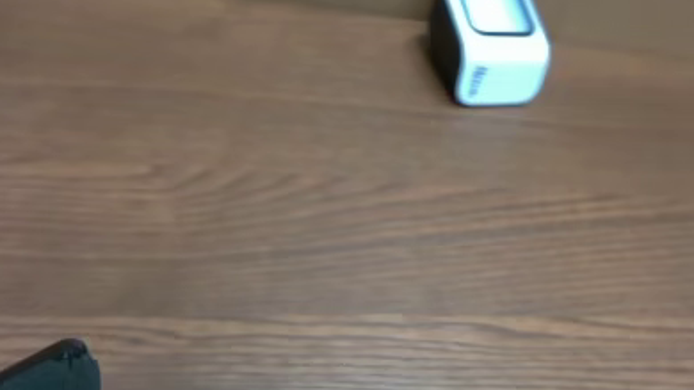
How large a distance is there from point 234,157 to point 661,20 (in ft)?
1.754

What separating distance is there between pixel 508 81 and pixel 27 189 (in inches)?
15.35

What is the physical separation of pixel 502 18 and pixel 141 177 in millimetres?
339

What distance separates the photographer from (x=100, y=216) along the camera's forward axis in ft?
1.267

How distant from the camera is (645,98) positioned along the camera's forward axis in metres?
0.599

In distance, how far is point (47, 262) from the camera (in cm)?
35.7

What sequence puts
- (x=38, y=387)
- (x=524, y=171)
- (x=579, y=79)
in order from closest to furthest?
(x=38, y=387) → (x=524, y=171) → (x=579, y=79)

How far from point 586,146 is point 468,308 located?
0.237 m

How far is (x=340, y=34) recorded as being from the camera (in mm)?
586

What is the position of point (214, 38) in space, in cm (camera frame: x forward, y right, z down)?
(54.6, -12.2, -14.6)

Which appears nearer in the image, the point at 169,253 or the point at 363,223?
the point at 169,253

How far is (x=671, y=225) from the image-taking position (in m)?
0.463

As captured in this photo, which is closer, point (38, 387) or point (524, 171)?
point (38, 387)

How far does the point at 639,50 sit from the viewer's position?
0.675 metres

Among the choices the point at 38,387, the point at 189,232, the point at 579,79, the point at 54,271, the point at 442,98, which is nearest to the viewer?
the point at 38,387

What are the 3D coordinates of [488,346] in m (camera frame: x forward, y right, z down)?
(0.359, 0.089, 0.095)

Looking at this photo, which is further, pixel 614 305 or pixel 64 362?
pixel 614 305

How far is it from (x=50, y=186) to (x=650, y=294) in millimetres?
423

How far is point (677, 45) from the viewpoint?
0.673m

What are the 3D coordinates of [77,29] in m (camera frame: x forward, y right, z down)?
(0.520, -0.232, -0.144)

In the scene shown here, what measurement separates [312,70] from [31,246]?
27.3cm

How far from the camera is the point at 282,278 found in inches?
14.68

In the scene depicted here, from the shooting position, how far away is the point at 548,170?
489 mm
